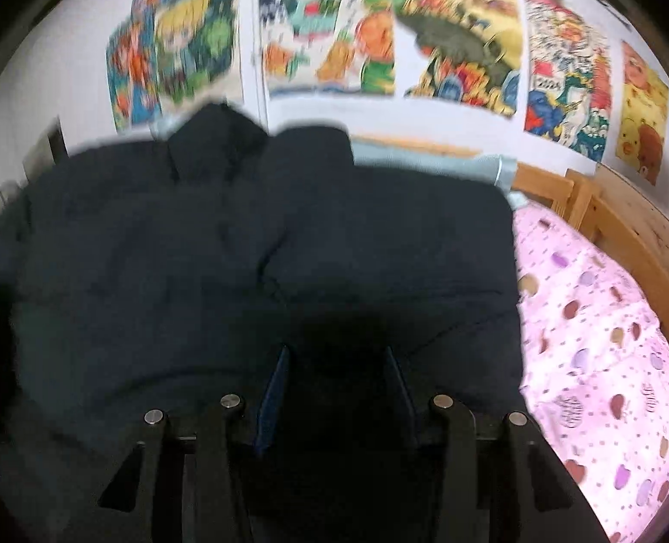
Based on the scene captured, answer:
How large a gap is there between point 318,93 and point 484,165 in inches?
13.54

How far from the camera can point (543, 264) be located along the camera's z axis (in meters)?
0.163

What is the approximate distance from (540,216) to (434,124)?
344 millimetres

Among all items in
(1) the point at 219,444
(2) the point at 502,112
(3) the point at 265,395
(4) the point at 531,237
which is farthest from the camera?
(2) the point at 502,112

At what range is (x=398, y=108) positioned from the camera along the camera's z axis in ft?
1.457

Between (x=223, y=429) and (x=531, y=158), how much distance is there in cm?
67.0

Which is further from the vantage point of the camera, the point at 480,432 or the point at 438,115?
the point at 438,115

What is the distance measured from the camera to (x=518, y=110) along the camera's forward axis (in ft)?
1.229

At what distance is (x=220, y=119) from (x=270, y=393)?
0.845ft

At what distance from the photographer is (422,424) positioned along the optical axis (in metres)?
0.067

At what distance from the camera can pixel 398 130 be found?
0.470 m

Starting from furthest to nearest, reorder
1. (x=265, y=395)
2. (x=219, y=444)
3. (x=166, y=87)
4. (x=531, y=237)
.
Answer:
(x=166, y=87) → (x=531, y=237) → (x=265, y=395) → (x=219, y=444)

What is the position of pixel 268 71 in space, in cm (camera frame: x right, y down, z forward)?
(-13.5, -41.9, 42.2)

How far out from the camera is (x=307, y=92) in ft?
1.470

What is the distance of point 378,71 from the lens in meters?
0.401

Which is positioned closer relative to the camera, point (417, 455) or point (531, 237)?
point (417, 455)

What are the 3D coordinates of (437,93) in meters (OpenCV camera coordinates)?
(0.201, -0.353, 0.407)

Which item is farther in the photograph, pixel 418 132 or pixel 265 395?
pixel 418 132

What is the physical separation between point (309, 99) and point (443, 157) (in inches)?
11.58

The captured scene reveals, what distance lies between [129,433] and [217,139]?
0.241 m

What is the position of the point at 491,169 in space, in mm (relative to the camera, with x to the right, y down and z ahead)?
(260, -173, 361)

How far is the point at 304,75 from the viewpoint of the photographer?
0.424 metres

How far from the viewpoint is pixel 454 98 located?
40.4 cm
